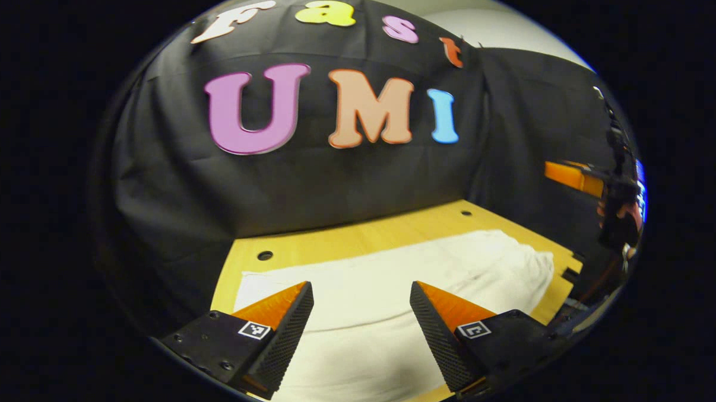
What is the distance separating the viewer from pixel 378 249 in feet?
1.70

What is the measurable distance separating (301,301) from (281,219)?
490 mm

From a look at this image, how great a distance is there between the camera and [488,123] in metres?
0.59

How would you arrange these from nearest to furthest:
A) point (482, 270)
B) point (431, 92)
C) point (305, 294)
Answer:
point (305, 294), point (482, 270), point (431, 92)

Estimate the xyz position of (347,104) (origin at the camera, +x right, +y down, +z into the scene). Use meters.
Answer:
(-0.029, -0.299, 0.453)

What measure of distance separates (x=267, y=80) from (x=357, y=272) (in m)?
0.60

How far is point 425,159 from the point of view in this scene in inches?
23.28

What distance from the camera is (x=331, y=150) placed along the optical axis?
1.669 feet

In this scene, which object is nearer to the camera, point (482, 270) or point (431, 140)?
point (482, 270)

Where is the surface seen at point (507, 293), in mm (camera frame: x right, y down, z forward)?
(315, 220, 261)

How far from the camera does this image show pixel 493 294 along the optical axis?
0.889 feet

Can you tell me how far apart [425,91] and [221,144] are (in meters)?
0.64

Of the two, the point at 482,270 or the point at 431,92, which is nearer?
the point at 482,270

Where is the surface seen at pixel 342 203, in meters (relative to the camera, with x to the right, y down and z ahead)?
(-0.048, 0.007, 0.597)

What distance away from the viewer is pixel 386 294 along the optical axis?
0.34 meters

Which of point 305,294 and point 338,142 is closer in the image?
point 305,294

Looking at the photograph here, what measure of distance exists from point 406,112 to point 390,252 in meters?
0.47

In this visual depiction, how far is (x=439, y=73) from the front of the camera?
47.9 cm

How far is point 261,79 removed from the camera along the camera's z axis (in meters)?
0.35

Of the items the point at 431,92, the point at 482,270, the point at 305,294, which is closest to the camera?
the point at 305,294

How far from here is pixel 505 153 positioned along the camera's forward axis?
581 mm

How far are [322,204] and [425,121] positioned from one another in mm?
447

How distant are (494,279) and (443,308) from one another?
0.37 metres
